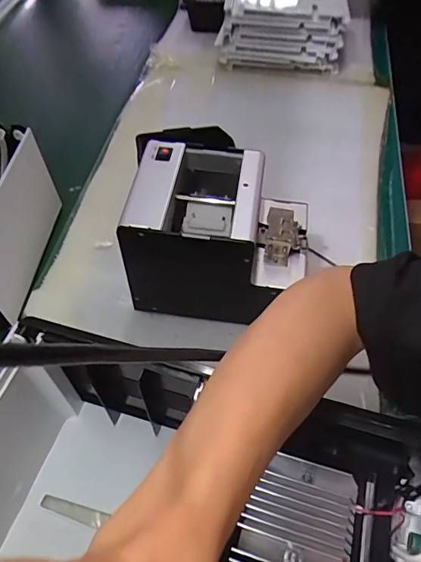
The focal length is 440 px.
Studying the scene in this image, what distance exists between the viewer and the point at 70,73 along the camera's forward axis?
155.9 cm

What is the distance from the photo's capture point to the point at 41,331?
0.34 metres

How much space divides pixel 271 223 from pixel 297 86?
402 millimetres

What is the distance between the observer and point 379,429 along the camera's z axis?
0.962 ft

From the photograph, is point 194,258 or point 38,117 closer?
point 194,258

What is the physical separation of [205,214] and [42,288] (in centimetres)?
23.0

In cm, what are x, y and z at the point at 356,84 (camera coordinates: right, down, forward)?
(24.4, -32.9, 74.2)

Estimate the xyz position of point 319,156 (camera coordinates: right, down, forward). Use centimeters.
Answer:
(18.5, -21.0, 74.9)

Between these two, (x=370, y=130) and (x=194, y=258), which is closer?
(x=194, y=258)

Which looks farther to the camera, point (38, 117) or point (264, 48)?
point (38, 117)

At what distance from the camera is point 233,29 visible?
2.563 ft

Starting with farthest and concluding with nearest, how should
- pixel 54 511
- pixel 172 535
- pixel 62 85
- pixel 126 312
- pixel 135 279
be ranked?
pixel 62 85
pixel 126 312
pixel 135 279
pixel 54 511
pixel 172 535

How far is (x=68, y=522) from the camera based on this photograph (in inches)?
14.85

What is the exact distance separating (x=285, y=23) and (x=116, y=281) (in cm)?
58.4

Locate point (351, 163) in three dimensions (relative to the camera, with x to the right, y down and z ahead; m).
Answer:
(0.230, -0.192, 0.723)

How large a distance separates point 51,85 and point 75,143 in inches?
9.10

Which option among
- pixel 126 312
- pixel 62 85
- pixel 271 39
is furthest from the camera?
pixel 62 85

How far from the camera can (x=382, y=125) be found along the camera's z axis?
69.5cm

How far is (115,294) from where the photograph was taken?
0.52 metres

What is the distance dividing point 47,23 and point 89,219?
118.6 cm

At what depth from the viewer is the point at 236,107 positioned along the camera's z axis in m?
0.77

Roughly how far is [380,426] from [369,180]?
1.743ft

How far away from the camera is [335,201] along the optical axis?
0.78 m
